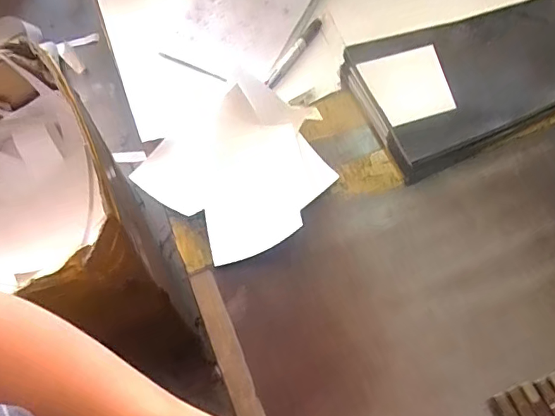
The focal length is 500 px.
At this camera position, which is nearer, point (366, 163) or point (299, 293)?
point (299, 293)

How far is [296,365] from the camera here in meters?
0.448

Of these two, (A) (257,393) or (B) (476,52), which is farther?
(B) (476,52)

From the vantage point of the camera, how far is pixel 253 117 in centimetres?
55.3

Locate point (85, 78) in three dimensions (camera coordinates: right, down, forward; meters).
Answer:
(-0.787, -0.533, 2.034)

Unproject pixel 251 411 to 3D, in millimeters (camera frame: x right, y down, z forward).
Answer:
(-23, 176, 429)

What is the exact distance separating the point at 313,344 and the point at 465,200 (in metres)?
0.215

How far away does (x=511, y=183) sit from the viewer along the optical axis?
51.8 cm

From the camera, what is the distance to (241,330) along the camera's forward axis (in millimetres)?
465

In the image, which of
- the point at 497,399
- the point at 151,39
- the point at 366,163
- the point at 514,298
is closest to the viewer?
the point at 497,399

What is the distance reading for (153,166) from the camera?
550 millimetres

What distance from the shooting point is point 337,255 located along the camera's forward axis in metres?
0.487

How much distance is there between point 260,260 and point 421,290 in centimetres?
15.8

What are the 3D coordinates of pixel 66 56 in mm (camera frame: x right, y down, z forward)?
(-839, -603, 1974)

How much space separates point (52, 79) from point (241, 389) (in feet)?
2.700

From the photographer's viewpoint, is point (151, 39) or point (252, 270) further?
point (151, 39)

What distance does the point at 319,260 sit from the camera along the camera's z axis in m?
0.483

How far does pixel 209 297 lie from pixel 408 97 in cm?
30.9

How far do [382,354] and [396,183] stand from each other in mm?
178

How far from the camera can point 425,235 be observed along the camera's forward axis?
1.623 feet

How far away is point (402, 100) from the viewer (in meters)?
0.557

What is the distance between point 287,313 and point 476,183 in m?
0.240

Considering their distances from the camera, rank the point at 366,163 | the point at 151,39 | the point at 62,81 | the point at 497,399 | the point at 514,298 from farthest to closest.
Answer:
1. the point at 62,81
2. the point at 151,39
3. the point at 366,163
4. the point at 514,298
5. the point at 497,399
